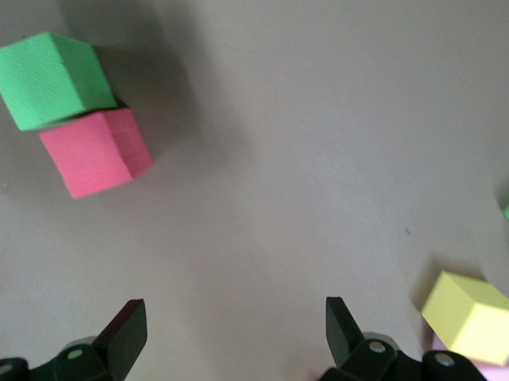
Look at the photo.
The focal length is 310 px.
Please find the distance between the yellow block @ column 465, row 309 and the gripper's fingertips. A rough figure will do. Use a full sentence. The straight-line distance between the gripper tips and the yellow block @ column 465, row 309 is 281 mm.
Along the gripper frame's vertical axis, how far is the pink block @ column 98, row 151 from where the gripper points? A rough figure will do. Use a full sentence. Seen from the wrist camera, the pink block @ column 98, row 151 sits off the gripper axis vertically, at 83 mm up.
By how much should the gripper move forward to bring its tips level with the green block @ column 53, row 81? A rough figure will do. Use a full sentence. Depth-wise, along the approach, the green block @ column 53, row 81 lies in front of the fingers by 99 mm.
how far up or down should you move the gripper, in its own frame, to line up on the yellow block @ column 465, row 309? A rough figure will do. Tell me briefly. Move the gripper 80 mm down.
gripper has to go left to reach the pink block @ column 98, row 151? yes
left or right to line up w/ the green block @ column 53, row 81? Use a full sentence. To line up with the green block @ column 53, row 81, the gripper must shift left.
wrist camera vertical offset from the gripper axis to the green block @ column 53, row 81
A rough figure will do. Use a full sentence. In the wrist camera image, the vertical offset of the green block @ column 53, row 81 from the gripper's pointing line is 138 mm up.
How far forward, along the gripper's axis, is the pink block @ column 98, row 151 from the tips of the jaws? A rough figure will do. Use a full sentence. The gripper's remaining advance to be level with the pink block @ column 98, row 151 is 109 mm.
